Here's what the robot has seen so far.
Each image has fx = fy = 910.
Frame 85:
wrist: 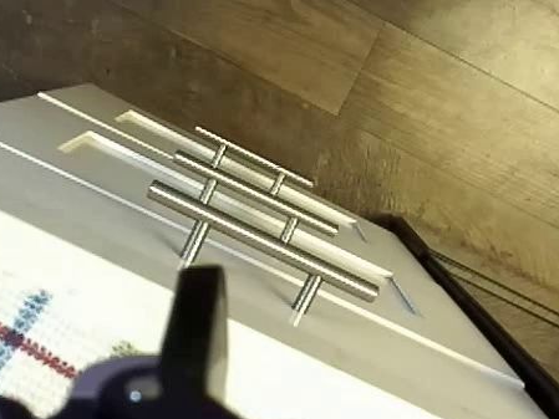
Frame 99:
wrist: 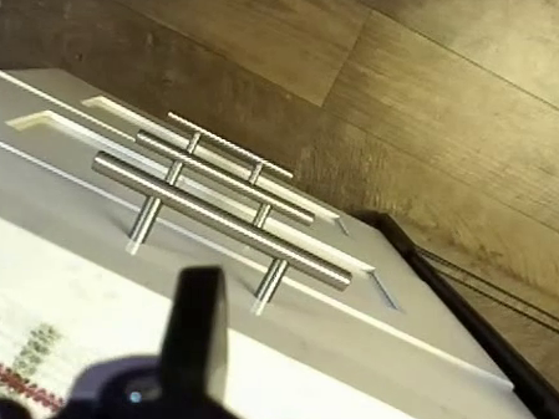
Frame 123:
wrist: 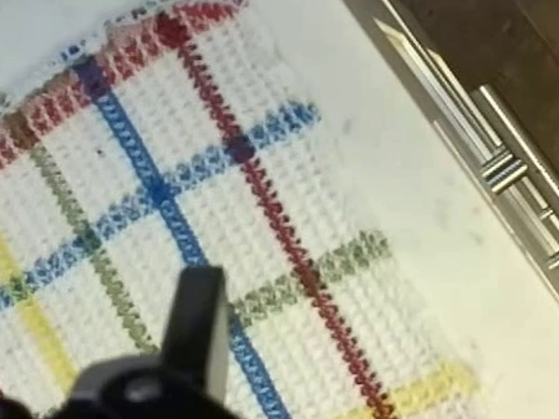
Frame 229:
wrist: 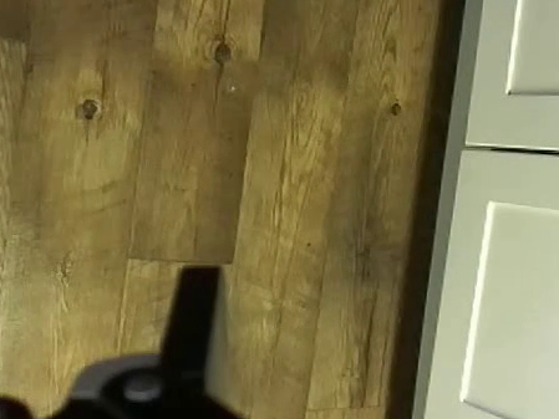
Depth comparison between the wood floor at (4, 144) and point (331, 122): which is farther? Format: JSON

{"answer": "point (331, 122)"}

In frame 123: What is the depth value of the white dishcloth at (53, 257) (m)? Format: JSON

{"answer_m": 0.30}

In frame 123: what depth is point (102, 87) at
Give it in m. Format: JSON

{"answer_m": 0.29}

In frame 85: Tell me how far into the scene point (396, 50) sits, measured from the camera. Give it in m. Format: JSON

{"answer_m": 1.31}

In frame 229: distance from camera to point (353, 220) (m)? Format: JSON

{"answer_m": 1.36}

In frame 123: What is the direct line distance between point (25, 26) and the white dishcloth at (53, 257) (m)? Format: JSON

{"answer_m": 0.07}

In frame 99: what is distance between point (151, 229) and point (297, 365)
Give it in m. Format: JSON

{"answer_m": 0.19}

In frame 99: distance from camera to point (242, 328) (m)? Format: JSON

{"answer_m": 0.37}

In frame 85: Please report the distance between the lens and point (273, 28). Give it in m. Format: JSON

{"answer_m": 1.29}

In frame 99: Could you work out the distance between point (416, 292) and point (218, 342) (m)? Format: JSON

{"answer_m": 0.68}

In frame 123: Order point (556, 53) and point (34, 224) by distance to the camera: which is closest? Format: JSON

{"answer": "point (34, 224)"}

